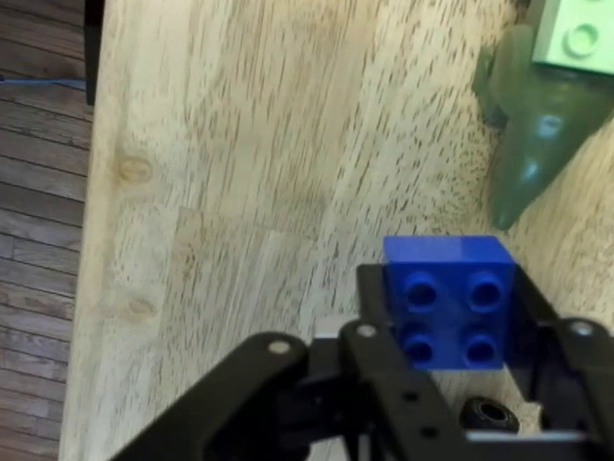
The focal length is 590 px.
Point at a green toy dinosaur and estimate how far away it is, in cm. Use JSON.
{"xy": [545, 140], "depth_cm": 20.8}
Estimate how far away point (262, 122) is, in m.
0.25
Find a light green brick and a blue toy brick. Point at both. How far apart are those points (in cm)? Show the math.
Light green brick: at (612, 10), depth: about 16.6 cm
Blue toy brick: at (448, 316), depth: about 15.6 cm
Offset in the image plane: about 9.7 cm
Depth offset = 16.6 - 15.6 = 1.0 cm
Straight-line distance = sqrt(offset in the image plane^2 + depth offset^2) = sqrt(9.7^2 + 1.0^2) = 9.8 cm
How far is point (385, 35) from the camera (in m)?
0.24
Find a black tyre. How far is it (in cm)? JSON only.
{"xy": [489, 413], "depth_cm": 29.2}
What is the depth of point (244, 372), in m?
0.11
